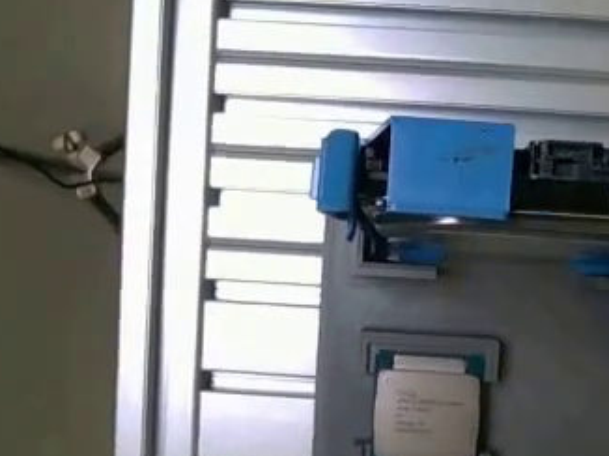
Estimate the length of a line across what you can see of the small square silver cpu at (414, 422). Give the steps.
Actual size ≈ 4.1 cm
Opposite edges: (374, 422), (479, 422)
Apparent size = 479 - 374 = 105 px
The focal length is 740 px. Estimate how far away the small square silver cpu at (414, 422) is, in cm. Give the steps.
Distance from the camera = focal length · actual size / apparent size = 740 · 4.1 / 105 = 28.9 cm
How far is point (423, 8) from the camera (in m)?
0.303
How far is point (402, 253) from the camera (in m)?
0.291
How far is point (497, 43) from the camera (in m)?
0.303
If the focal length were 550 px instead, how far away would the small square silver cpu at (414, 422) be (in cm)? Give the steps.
Distance from the camera = focal length · actual size / apparent size = 550 · 4.1 / 105 = 21.5 cm
